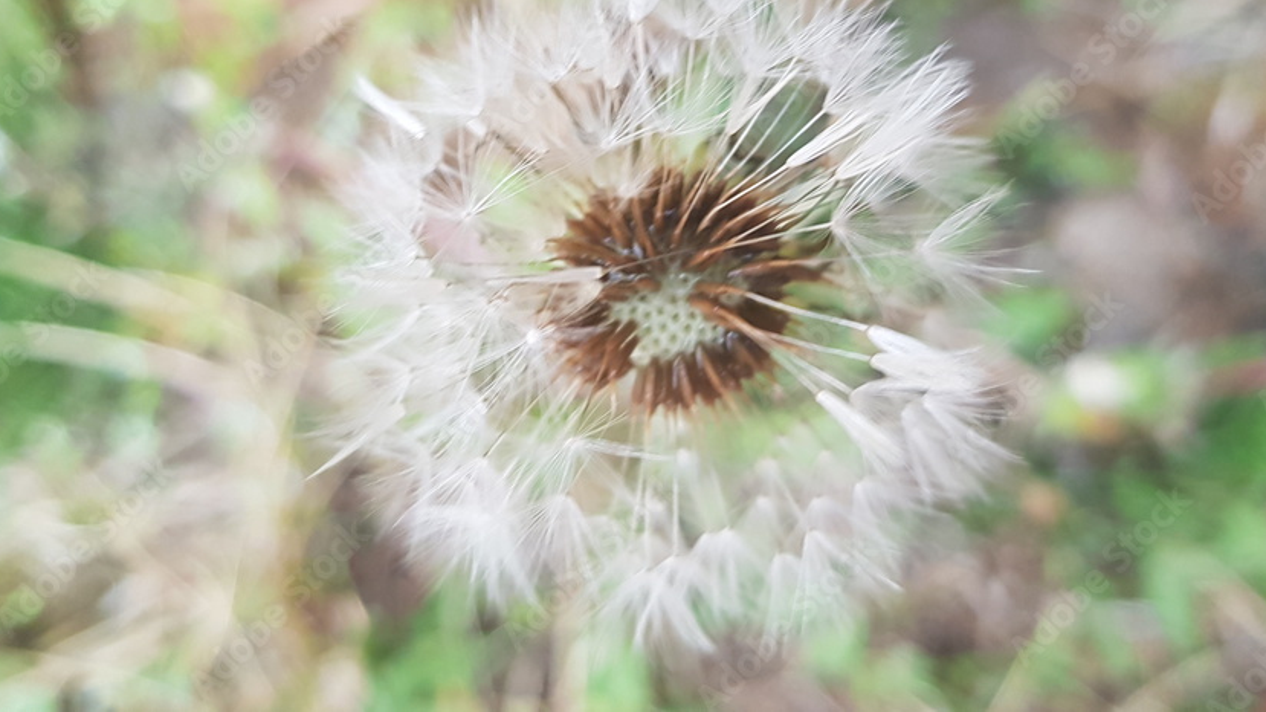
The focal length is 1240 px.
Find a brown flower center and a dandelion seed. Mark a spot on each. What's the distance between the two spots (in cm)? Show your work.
Brown flower center: pixel (680, 288), depth ≈ 7.4 cm
Dandelion seed: pixel (668, 306), depth ≈ 7.4 cm
Offset in the image plane ≈ 0.1 cm
Depth offset = 7.4 − 7.4 = 0.0 cm
Distance = √(offset in the image plane² + depth offset²) = √(0.1² + 0.0²) = 0.1 cm
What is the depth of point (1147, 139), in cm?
9.6
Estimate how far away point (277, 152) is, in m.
0.10
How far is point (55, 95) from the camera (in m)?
0.11
